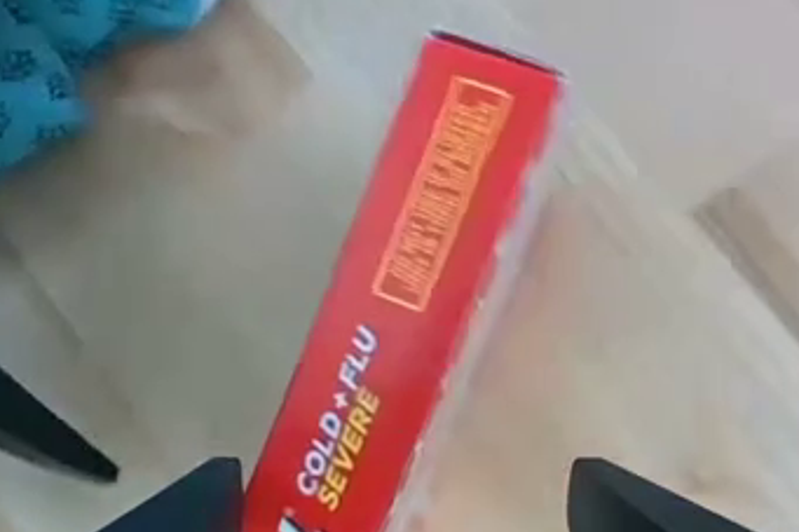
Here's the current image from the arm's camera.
### What is the projected distance from the fingertips to the box at pixel (432,242) along the approach direction?
Approximately 18 millimetres.

### What would it take, sideways and vertically, for the arm to point at the box at pixel (432,242)?
Right 1 millimetre; up 34 millimetres.

